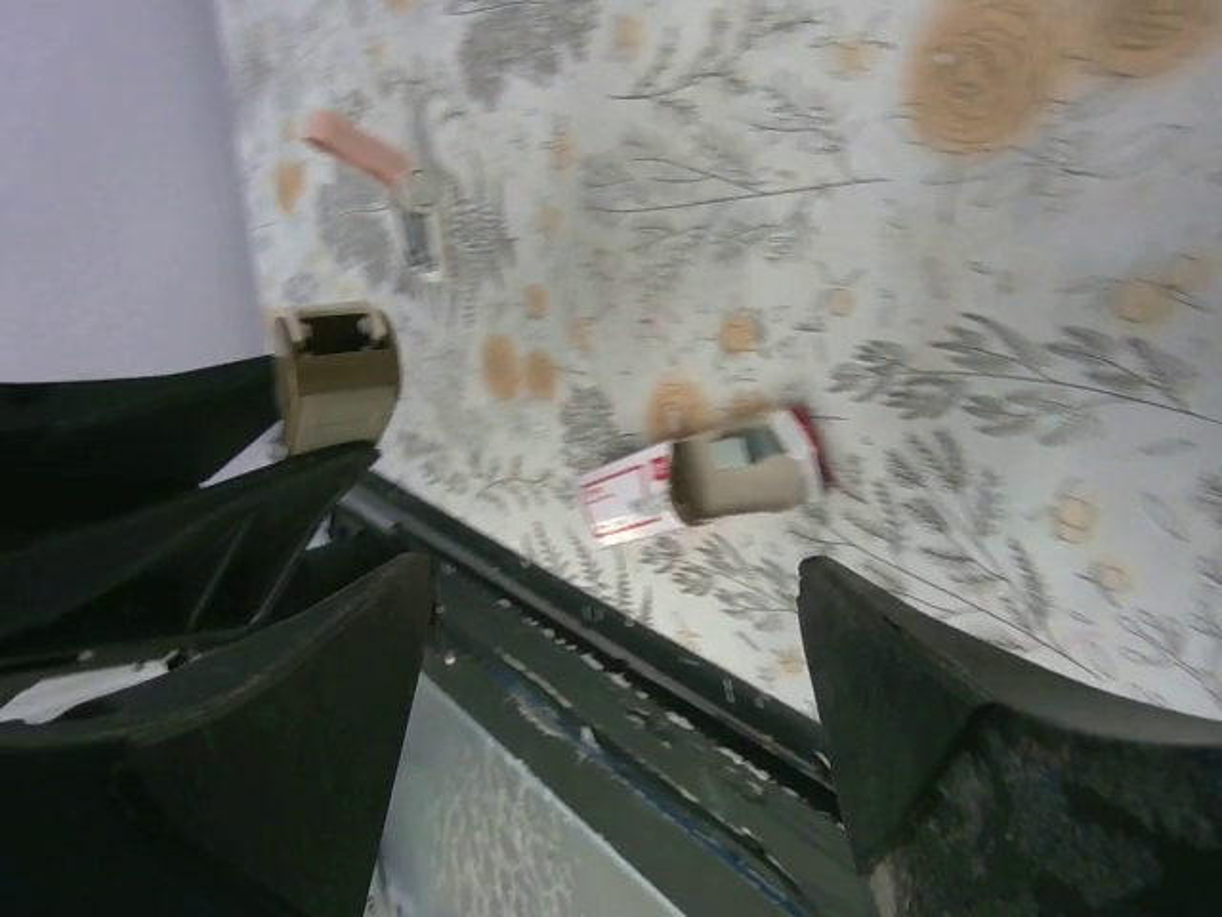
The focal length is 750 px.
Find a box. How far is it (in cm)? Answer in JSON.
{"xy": [760, 463], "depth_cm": 29.2}
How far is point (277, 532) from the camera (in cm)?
22.7
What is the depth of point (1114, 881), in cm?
5.8
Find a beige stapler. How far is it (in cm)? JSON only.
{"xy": [337, 354], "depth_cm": 18.5}
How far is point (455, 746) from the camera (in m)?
0.61
